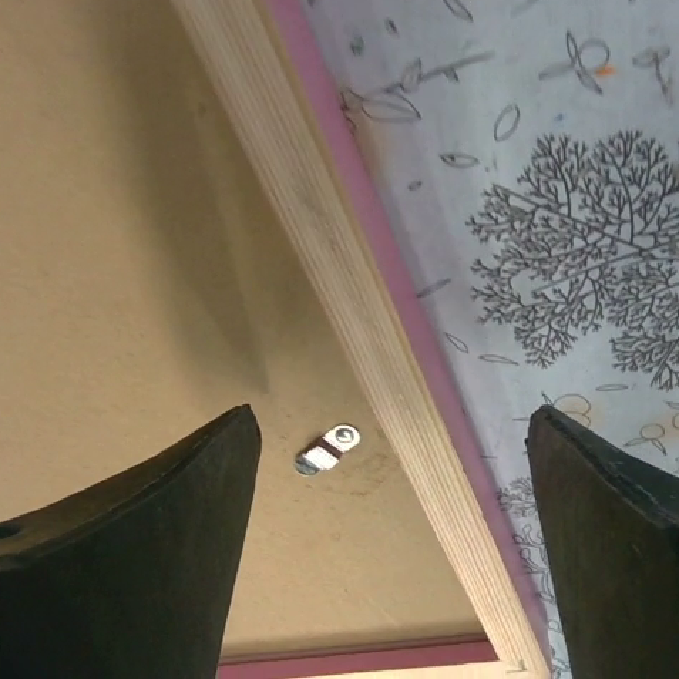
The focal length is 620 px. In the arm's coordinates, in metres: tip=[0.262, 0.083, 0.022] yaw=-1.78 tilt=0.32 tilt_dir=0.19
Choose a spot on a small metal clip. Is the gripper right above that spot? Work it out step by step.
Small metal clip: pixel (336, 443)
Going straight down, the gripper lands at: (395, 397)
Error right in the picture ~ -0.018 m
Error up in the picture ~ -0.022 m
Picture right, in the arm's axes = (cos(yaw), sin(yaw)) = (cos(-1.78), sin(-1.78)) = (-0.208, -0.978)
Picture up, in the arm's axes = (-sin(yaw), cos(yaw)) = (0.978, -0.208)
Move = error right * picture right + error up * picture up = -0.018 * (-0.208, -0.978) + (-0.022) * (0.978, -0.208) = (-0.018, 0.022) m
Goal = tip + move = (0.262, 0.083) + (-0.018, 0.022) = (0.244, 0.105) m
Length of the move = sqrt((-0.018)**2 + 0.022**2) = 0.028 m
Lined up (within 0.02 m)? 0.028 >= 0.02, so no
